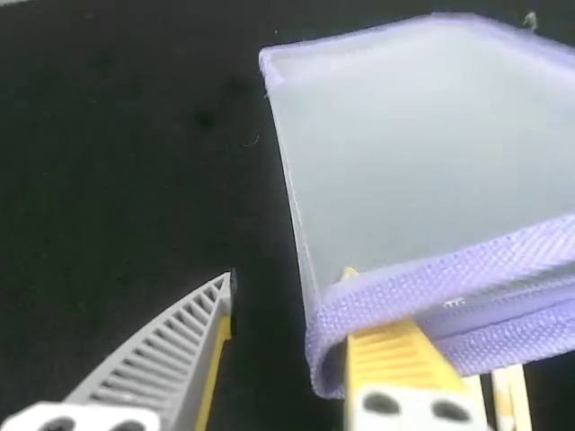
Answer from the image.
Question: Need the closer of the spot at pixel (x=145, y=200) and the spot at pixel (x=236, y=375) to the camera.
Answer: That's the spot at pixel (x=236, y=375).

Question: what is distance of the spot at pixel (x=306, y=398) to the camera
Answer: It's about 0.176 metres away.

Question: What is the distance between the spot at pixel (x=306, y=398) and the spot at pixel (x=155, y=189), measured point to point?
Answer: Straight line: 0.136 metres.

